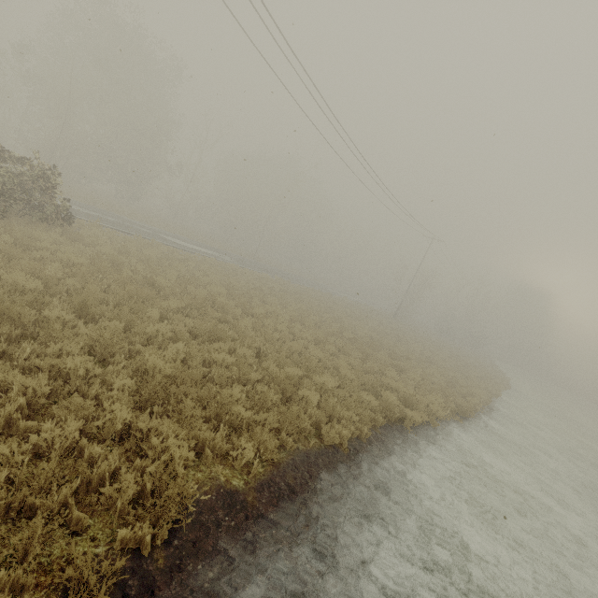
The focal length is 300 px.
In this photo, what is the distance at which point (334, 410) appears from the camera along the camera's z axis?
7.90 metres

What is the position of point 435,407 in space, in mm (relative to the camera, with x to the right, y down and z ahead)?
(4982, 3962, 10883)

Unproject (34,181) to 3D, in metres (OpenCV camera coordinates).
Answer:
(-10.71, -4.74, 12.09)

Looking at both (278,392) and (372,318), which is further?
(372,318)

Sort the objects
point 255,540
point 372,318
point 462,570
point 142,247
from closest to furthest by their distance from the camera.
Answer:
point 255,540 < point 462,570 < point 142,247 < point 372,318

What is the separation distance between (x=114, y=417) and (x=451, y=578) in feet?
19.9

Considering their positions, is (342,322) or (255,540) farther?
(342,322)

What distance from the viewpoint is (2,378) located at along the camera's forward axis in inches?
166

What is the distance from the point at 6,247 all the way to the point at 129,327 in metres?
5.34

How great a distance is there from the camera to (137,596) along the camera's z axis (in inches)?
117

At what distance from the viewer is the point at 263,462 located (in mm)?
5410

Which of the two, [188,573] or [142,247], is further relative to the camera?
[142,247]

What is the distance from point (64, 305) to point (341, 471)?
724cm

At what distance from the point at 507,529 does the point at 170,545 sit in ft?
25.3

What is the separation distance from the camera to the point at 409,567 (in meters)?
4.80

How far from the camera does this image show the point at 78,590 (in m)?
2.59

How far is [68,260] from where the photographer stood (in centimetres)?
1008

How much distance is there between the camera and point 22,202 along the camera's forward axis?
11.8 m

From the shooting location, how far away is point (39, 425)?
4094 mm

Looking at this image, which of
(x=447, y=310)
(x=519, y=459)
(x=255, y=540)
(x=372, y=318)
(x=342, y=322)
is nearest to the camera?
(x=255, y=540)

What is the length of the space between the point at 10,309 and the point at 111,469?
3861mm
